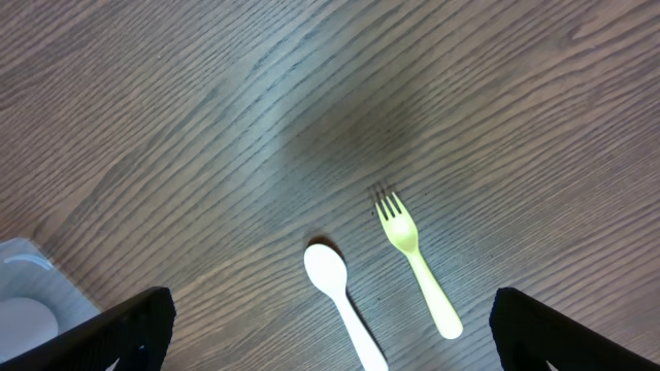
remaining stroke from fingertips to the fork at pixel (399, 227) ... 17 cm
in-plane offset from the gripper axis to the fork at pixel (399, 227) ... right: 6 cm / down: 8 cm
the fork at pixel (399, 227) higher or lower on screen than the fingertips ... higher
